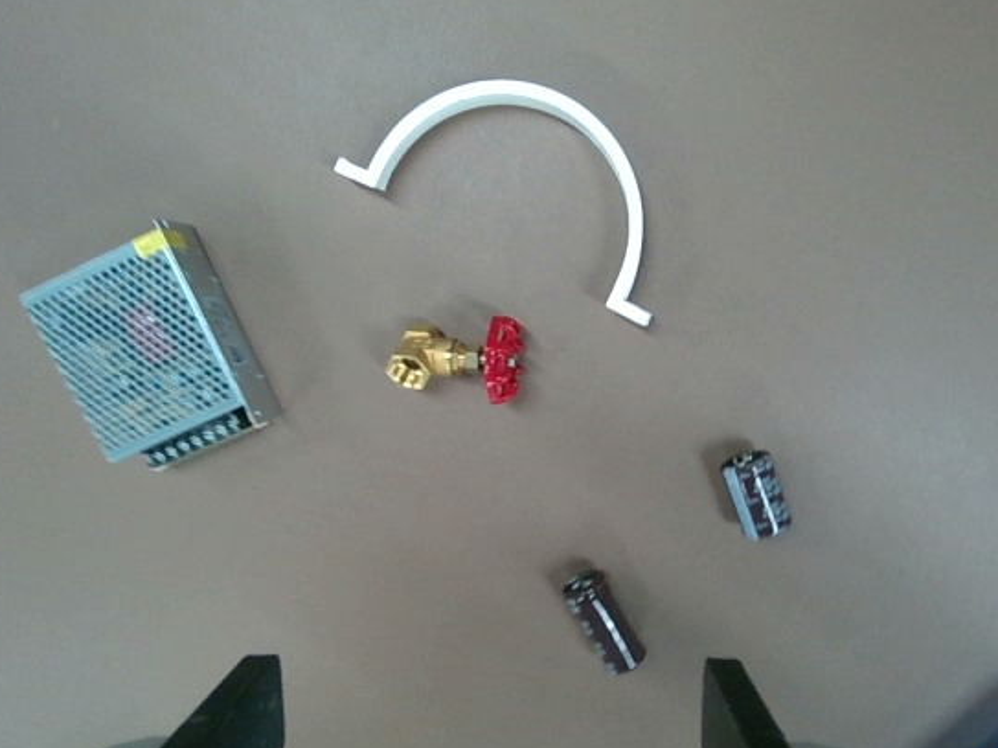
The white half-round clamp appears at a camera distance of 39.6 cm.
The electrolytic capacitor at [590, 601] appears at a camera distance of 43.8 cm.
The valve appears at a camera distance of 41.1 cm.
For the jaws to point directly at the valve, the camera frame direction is up.
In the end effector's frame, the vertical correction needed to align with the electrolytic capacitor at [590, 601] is 6.9 cm down.
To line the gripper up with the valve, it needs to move 5.3 cm left.
